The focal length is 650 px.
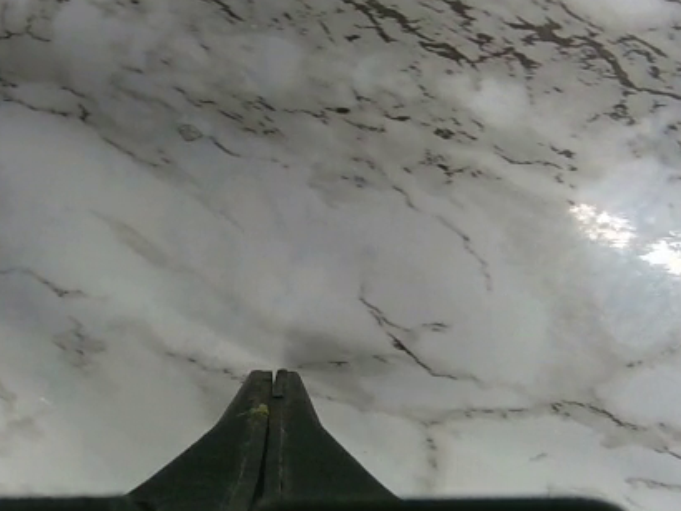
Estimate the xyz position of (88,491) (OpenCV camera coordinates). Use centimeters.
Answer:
(-8.1, 7.7, 20.2)

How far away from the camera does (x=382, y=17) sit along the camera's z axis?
0.117 meters

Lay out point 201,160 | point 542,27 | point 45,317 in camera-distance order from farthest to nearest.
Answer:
1. point 45,317
2. point 201,160
3. point 542,27

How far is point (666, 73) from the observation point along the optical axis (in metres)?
0.111

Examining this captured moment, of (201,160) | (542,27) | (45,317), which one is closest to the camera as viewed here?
(542,27)

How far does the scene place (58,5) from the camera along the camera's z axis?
0.421ft

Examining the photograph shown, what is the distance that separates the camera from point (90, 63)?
0.435 ft

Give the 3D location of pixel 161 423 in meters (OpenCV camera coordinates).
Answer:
(-0.050, 0.047, 0.178)

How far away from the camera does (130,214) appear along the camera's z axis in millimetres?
148

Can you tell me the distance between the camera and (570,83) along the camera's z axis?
0.115 metres

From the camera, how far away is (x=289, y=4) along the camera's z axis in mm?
119

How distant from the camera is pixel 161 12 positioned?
0.409 feet

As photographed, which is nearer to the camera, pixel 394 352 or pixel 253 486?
pixel 253 486

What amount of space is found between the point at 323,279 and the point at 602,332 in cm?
5.9

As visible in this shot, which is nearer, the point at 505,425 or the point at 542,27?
the point at 542,27

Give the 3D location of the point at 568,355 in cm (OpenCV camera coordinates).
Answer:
(4.8, 2.1, 13.9)

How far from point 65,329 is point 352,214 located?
88 mm

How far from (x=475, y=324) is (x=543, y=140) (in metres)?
0.042

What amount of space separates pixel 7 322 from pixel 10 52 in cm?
7.6

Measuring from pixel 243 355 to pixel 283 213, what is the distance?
4.1 centimetres

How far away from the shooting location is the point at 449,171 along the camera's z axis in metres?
0.127

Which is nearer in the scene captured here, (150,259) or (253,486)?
(253,486)

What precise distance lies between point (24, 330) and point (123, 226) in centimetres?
5.2
